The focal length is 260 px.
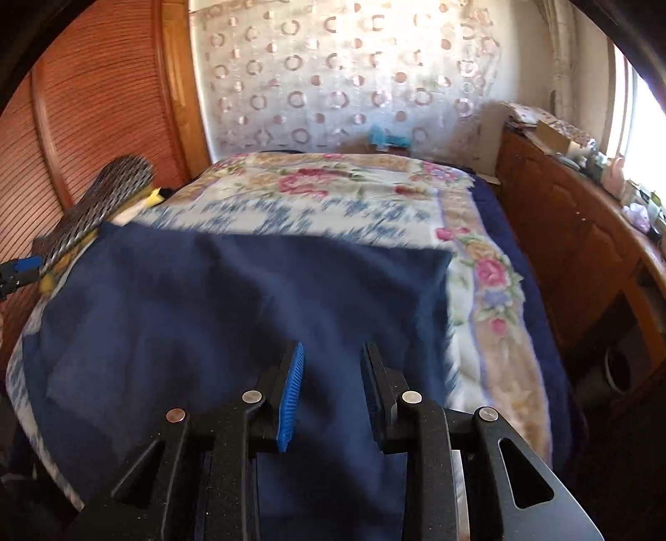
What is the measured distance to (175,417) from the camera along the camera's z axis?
6.2cm

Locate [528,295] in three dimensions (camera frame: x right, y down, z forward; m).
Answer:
(0.500, 0.029, 0.526)

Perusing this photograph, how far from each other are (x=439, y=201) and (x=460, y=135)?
1053mm

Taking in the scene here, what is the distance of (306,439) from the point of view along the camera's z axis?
4.94 inches

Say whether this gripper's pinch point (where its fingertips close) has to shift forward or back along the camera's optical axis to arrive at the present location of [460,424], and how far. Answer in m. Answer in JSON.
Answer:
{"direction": "back", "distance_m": 0.062}

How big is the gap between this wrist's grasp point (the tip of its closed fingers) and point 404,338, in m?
0.057

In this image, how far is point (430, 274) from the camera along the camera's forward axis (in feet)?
0.638

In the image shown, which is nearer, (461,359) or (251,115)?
(461,359)

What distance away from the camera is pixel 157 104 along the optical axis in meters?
0.792

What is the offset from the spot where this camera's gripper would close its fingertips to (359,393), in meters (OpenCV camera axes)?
(0.015, 0.028, 0.015)

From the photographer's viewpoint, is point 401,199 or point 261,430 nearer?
point 261,430

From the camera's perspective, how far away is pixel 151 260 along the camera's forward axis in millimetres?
224

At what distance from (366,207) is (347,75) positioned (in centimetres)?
167.5

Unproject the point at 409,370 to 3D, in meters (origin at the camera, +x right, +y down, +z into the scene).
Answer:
(0.046, 0.052, 0.145)

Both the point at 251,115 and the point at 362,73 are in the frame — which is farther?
the point at 251,115

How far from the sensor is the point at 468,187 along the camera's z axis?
3.206 ft

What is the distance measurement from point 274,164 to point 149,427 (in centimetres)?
123.7

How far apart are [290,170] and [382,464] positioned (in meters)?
1.156

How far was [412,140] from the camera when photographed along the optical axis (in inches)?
61.76

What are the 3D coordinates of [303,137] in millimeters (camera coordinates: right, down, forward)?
(-223, -1111, 1743)

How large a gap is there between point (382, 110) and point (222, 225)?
5.583 feet

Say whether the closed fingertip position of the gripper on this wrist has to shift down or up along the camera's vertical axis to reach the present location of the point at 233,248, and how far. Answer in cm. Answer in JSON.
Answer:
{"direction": "up", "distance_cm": 6.9}

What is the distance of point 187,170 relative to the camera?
45.84 inches

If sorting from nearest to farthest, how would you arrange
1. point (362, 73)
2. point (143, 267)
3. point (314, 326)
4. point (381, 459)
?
point (381, 459) < point (314, 326) < point (143, 267) < point (362, 73)

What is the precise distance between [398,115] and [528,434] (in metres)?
1.856

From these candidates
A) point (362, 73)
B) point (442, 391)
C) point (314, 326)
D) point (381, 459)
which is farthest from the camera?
point (362, 73)

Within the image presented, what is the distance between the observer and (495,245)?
668mm
